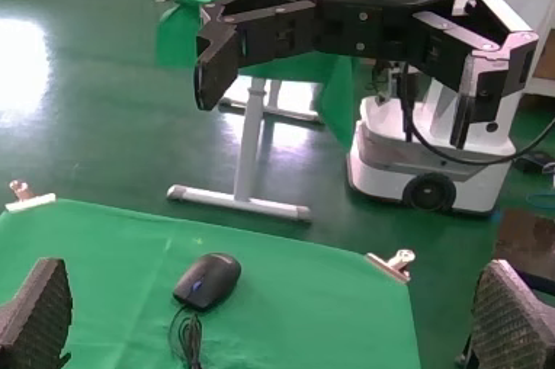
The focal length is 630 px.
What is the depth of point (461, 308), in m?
1.865
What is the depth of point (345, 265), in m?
0.865
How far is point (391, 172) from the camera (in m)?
2.203
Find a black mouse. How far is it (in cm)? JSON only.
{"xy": [208, 279], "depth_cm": 76.1}
